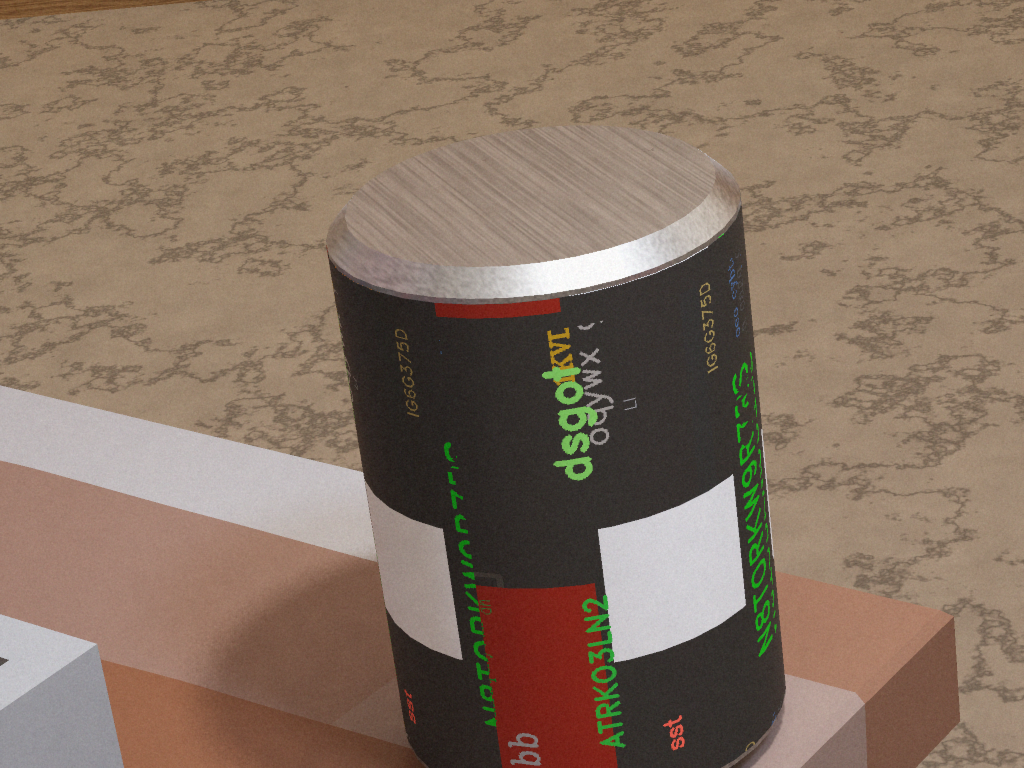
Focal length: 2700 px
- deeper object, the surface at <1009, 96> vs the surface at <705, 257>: The surface at <1009, 96>
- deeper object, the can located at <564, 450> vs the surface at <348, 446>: The surface at <348, 446>
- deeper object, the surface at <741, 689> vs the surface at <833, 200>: The surface at <833, 200>
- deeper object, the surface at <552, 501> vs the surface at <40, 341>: The surface at <40, 341>
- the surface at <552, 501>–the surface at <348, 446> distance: 2.0 m
